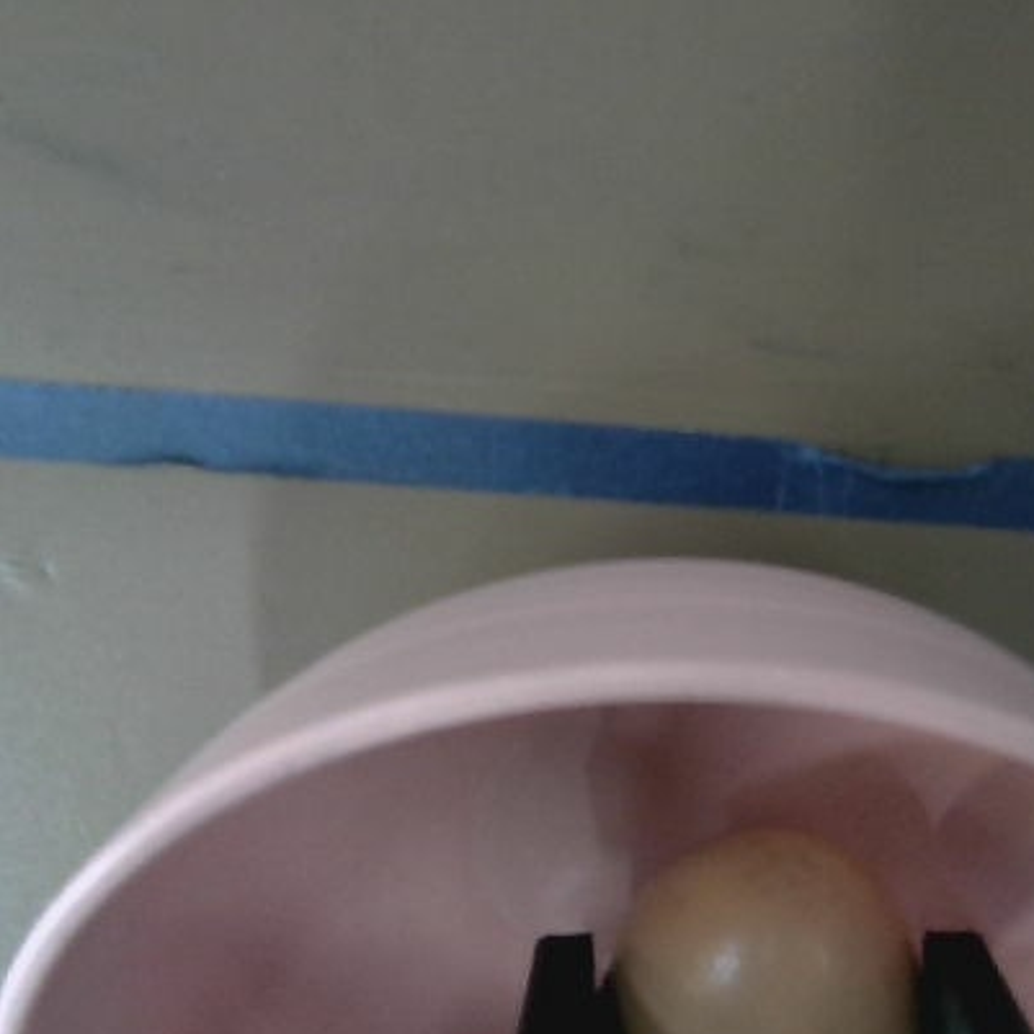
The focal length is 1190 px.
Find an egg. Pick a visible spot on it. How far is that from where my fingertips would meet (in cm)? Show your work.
Where the fingertips would meet: pixel (756, 1004), depth ≈ 16.0 cm
Egg: pixel (764, 970), depth ≈ 13.6 cm
Ahead = object depth - fingertip depth = 13.6 - 16.0 = -2.4 cm
Right of the fingertips ≈ -0.1 cm
Down from the fingertips ≈ -1.3 cm
Distance = √(ahead² + right² + down²) = √((-2.4)² + (-0.1)² + (-1.3)²) = 2.7 cm
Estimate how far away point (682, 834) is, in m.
0.161
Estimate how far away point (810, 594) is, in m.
0.119
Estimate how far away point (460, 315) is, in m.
0.130
